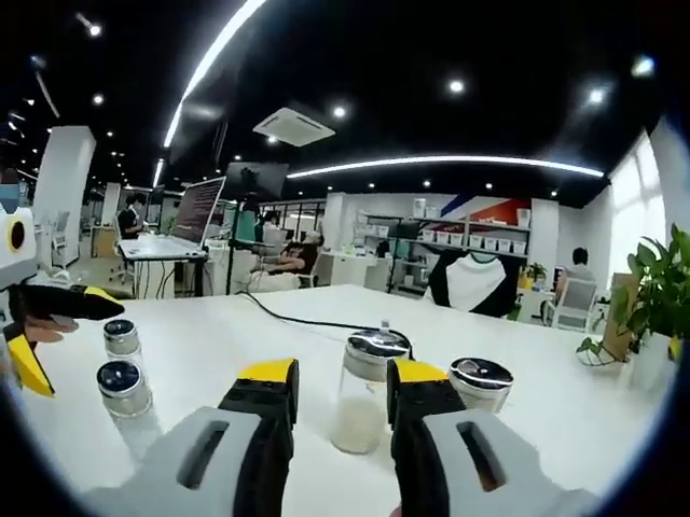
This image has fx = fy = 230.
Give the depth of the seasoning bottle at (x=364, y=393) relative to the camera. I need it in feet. 0.5
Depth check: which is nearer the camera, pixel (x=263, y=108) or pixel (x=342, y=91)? pixel (x=342, y=91)
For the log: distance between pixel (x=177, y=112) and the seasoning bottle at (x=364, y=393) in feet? 12.1
